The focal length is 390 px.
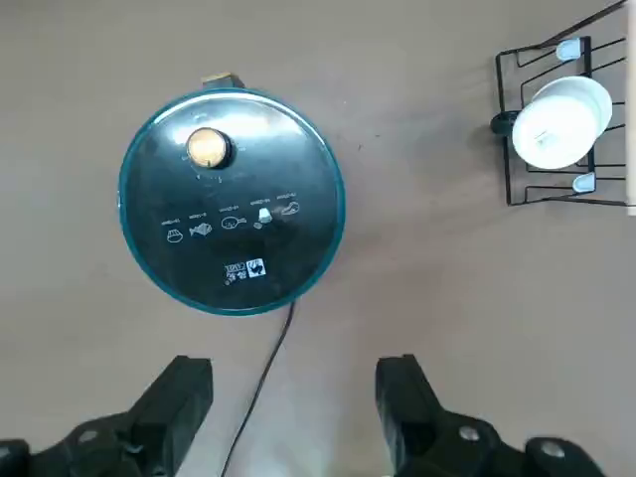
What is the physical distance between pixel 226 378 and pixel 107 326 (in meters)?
0.220

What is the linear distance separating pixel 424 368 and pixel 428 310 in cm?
10.5

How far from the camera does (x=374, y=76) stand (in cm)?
56.9

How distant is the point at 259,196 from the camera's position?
34.7cm

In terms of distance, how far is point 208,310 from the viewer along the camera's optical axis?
0.371m

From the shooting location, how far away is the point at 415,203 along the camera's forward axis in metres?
0.605

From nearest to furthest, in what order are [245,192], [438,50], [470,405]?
[245,192]
[438,50]
[470,405]

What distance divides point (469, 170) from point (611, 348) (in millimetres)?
397

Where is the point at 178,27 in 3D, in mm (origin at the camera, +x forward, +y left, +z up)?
(559, 209, 316)

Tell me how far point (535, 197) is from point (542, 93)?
182 millimetres

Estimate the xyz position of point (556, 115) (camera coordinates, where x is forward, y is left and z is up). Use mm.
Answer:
(439, -271, 146)

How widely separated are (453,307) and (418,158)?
252mm

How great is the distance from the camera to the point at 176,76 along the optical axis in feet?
1.877

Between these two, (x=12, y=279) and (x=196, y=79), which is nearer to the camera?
(x=196, y=79)

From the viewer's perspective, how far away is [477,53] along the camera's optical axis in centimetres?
56.0

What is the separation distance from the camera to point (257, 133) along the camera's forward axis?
33.8 centimetres

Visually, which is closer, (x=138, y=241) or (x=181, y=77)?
(x=138, y=241)

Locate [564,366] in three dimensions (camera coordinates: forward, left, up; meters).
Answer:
(0.655, -0.419, -0.213)

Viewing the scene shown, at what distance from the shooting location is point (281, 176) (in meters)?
0.344

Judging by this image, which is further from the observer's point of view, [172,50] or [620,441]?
[620,441]

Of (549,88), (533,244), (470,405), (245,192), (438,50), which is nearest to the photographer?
(245,192)

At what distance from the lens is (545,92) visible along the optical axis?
462 millimetres
